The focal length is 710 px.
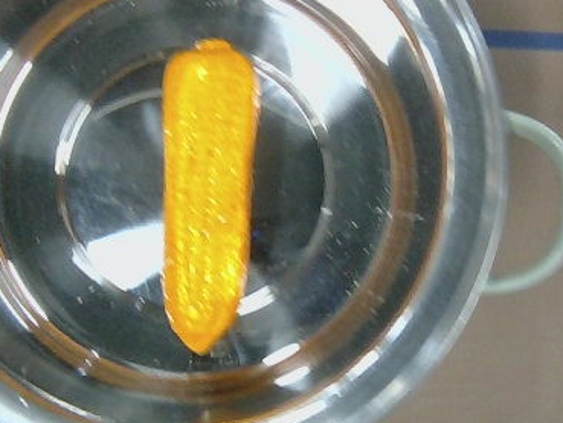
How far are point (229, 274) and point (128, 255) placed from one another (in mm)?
60

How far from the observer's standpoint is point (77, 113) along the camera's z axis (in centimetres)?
34.0

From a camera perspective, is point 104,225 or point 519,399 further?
point 519,399

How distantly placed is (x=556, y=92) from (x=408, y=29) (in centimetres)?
15.4

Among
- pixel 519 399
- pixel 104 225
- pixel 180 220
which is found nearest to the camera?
pixel 180 220

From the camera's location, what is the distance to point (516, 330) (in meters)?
0.392

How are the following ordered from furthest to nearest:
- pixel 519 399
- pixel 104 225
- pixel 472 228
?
pixel 519 399 > pixel 104 225 > pixel 472 228

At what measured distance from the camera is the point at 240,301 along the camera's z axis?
31.6 centimetres

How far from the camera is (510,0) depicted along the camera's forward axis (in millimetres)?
394

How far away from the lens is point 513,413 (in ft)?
1.283

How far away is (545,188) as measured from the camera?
1.290 ft

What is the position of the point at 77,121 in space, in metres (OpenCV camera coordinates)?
(-0.096, -0.042, 0.341)

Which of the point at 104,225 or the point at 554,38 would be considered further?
the point at 554,38

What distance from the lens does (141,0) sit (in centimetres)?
32.7

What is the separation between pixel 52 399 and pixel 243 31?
182mm

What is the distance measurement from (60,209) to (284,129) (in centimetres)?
11.3

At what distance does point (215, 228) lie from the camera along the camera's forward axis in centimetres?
30.9

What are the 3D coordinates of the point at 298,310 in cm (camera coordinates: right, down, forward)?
(0.8, 4.8, 34.2)

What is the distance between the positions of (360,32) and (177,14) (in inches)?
3.35

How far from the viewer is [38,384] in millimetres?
282

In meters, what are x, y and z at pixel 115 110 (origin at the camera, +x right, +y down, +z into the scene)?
(-0.078, -0.047, 0.343)

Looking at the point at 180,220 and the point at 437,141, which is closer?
the point at 437,141

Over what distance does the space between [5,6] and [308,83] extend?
5.29 inches
